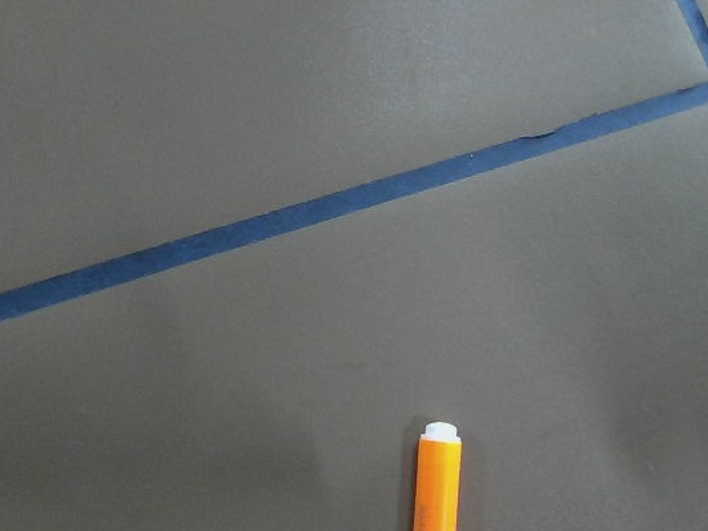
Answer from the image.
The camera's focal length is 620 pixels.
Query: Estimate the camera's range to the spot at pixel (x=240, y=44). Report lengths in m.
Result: About 0.262 m.
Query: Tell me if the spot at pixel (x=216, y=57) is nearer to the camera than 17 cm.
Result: No.
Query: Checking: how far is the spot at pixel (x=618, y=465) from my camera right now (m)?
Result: It's 0.246 m away.
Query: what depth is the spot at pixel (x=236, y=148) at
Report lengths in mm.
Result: The spot at pixel (x=236, y=148) sits about 253 mm away.
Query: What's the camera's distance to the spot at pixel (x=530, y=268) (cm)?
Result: Close to 25.8 cm.
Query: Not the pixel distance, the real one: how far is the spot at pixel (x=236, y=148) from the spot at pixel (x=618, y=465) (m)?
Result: Roughly 0.201 m in a straight line.
